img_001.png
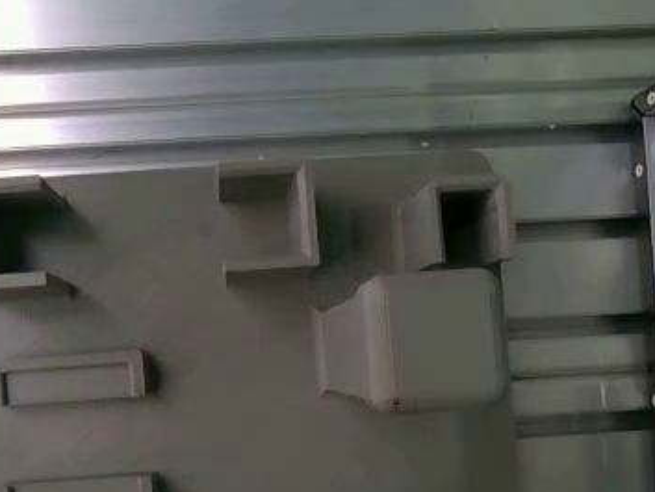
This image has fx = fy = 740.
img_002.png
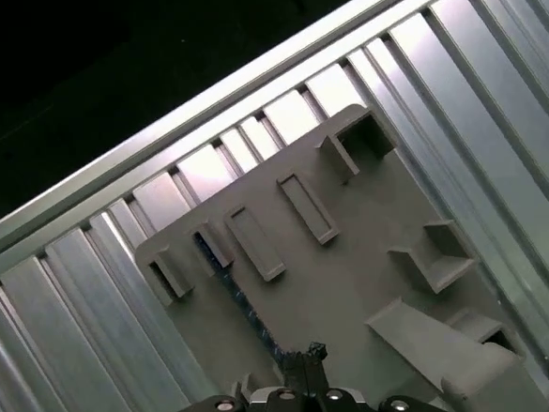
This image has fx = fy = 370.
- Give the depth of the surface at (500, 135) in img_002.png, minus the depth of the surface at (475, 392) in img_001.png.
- 5.4 inches
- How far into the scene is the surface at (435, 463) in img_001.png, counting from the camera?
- 11.3 inches
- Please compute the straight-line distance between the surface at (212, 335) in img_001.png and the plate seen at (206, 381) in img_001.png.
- 0.7 inches
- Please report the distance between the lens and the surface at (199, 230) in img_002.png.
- 10.0 inches
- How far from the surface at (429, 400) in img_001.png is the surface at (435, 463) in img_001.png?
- 5.8 inches
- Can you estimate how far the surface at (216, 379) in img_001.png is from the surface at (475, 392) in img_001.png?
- 5.8 inches
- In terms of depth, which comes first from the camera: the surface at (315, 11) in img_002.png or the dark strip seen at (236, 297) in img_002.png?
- The dark strip seen at (236, 297) in img_002.png
